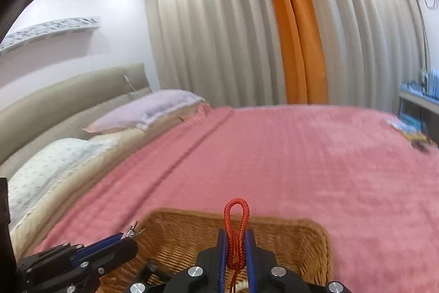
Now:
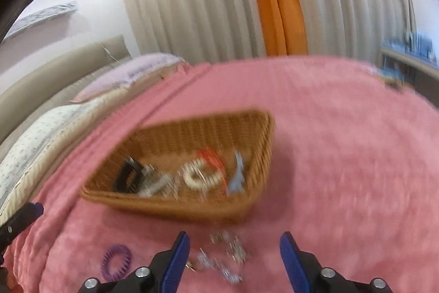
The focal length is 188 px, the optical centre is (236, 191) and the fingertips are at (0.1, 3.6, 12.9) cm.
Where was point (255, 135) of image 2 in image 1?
[305, 253]
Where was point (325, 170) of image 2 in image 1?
[369, 291]
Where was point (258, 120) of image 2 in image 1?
[311, 240]
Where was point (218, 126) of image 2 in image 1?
[260, 233]
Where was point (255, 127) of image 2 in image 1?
[307, 245]
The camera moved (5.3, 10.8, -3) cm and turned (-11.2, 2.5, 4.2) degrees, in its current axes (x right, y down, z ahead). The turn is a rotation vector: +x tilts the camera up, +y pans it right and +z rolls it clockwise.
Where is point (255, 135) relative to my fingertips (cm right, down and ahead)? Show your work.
Match in image 1: (305, 253)
Lens distortion: too large to triangulate
Estimated depth ≈ 26.6 cm
Right of the camera ≈ 2.8 cm
Down from the camera ≈ -8.2 cm
Offset = (right, down, depth) - fingertips = (2.8, -8.2, 26.6) - (0.1, 3.6, 12.9) = (2.7, -11.8, 13.7) cm
Would the fingertips close on that exact spot? no
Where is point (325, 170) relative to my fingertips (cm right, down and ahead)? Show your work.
Match in image 1: (369, 291)
Lens distortion: too large to triangulate
Estimated depth ≈ 22.8 cm
Right of the camera ≈ 11.8 cm
Down from the camera ≈ -2.8 cm
Offset = (right, down, depth) - fingertips = (11.8, -2.8, 22.8) - (0.1, 3.6, 12.9) = (11.7, -6.4, 9.9) cm
Would the fingertips close on that exact spot? no
